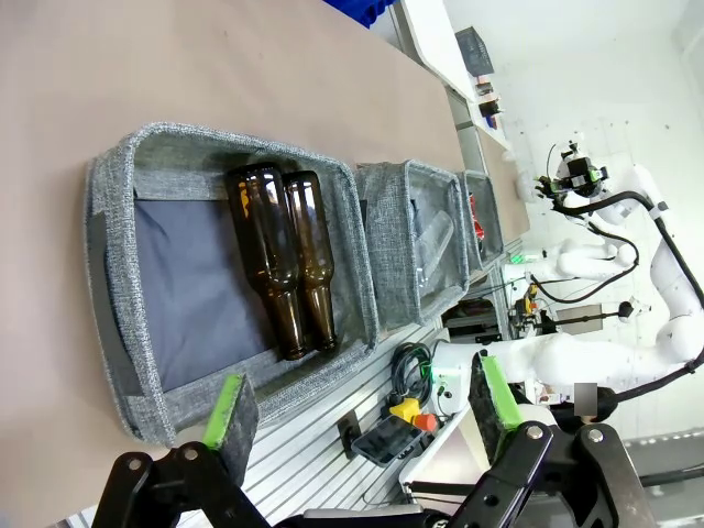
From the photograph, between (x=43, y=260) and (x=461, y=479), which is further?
(x=461, y=479)

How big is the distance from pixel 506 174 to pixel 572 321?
1.00 meters

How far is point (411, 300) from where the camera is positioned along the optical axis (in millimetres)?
490

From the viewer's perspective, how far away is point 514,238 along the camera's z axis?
2.03 m

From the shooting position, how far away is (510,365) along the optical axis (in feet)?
2.99

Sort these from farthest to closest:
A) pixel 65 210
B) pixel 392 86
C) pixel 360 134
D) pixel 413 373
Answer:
pixel 413 373 > pixel 392 86 > pixel 360 134 > pixel 65 210

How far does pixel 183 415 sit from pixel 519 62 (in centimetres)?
316.9

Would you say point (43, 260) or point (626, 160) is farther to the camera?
point (626, 160)

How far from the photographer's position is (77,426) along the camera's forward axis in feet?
0.74

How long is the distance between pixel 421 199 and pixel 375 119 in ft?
0.56

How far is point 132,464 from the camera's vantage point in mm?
83

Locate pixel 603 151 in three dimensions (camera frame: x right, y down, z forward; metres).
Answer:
(1.830, -0.868, 2.415)

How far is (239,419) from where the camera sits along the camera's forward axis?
0.11 m

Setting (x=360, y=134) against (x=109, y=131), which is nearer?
(x=109, y=131)

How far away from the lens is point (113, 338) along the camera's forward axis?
0.24m

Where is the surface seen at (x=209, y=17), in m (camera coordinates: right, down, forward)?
(-0.164, -0.294, 0.378)

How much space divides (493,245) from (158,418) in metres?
0.96

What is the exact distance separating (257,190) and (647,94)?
3036 millimetres

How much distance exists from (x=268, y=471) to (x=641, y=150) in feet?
9.89

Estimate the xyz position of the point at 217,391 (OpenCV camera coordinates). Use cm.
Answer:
(-12.0, 10.8, 33.4)

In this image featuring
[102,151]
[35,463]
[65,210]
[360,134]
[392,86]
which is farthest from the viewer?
[392,86]

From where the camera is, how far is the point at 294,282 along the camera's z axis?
15.02 inches

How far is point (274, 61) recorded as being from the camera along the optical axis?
0.47m
